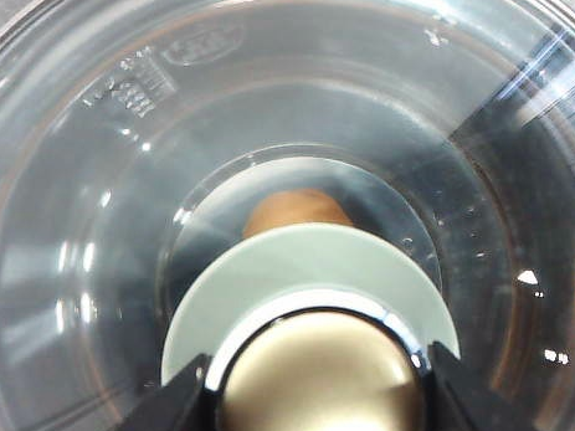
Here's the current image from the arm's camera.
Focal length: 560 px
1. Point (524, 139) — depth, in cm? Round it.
19 cm
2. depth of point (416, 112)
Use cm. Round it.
23 cm
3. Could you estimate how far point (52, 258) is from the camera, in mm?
210 mm
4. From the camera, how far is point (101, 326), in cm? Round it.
24 cm
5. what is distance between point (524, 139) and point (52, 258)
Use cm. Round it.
17 cm
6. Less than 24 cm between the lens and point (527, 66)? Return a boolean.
True
